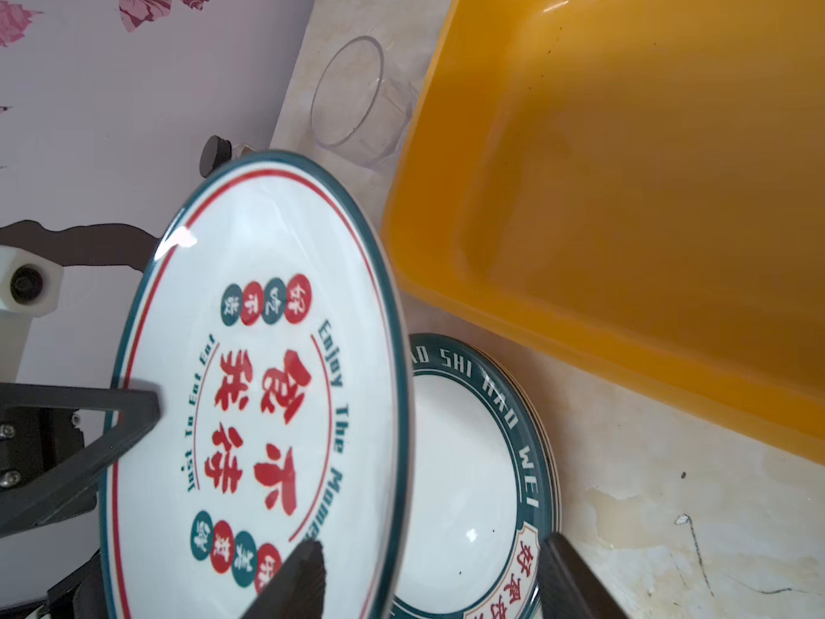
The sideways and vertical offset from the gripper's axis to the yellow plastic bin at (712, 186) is 16 centimeters to the right and 5 centimeters up.
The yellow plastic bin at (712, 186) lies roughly 24 centimeters from the fingertips.
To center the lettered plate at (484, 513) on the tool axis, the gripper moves 4 centimeters to the right and 14 centimeters down.
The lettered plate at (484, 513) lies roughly 19 centimeters from the fingertips.
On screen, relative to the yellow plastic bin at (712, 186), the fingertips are lower.
